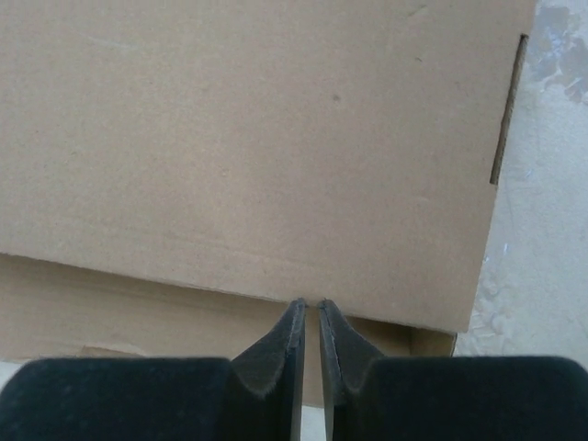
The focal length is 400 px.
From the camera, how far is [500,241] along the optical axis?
0.711 ft

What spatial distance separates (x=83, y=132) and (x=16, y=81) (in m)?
0.029

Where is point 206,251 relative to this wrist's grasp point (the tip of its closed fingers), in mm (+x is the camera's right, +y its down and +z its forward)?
(-40, -17, 4)

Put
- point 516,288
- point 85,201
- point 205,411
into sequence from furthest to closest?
point 516,288, point 85,201, point 205,411

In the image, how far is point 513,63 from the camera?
6.10 inches

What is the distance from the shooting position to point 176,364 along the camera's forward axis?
0.035 meters

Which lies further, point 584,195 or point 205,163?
point 584,195

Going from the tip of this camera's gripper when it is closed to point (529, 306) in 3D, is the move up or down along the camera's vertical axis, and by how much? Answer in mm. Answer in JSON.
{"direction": "down", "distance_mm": 21}

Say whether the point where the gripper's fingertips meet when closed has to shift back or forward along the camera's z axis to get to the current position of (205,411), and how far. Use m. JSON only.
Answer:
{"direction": "back", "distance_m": 0.113}

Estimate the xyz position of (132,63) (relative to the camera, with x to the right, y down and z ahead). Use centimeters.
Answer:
(-5.9, -5.8, 15.1)

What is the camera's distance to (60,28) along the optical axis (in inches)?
5.91

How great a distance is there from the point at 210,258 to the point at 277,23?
0.093 m

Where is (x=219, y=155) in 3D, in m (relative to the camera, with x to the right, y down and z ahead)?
(-0.028, -0.024, 0.152)

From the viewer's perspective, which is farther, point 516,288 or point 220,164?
point 516,288

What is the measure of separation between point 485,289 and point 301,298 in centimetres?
12.5

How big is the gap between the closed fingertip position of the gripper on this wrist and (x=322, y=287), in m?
0.007

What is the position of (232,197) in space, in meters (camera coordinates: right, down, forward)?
(-0.023, -0.008, 0.152)

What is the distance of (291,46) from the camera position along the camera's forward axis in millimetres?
153

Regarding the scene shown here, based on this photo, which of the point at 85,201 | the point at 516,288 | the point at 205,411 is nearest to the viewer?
the point at 205,411

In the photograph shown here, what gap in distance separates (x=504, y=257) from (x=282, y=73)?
159 millimetres

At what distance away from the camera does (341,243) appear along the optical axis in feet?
0.504

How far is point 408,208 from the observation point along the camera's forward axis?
0.506 feet

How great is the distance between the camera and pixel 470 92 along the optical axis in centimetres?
15.5

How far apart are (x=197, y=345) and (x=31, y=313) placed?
85mm

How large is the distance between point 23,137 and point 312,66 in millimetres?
109

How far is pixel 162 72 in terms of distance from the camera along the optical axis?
151mm
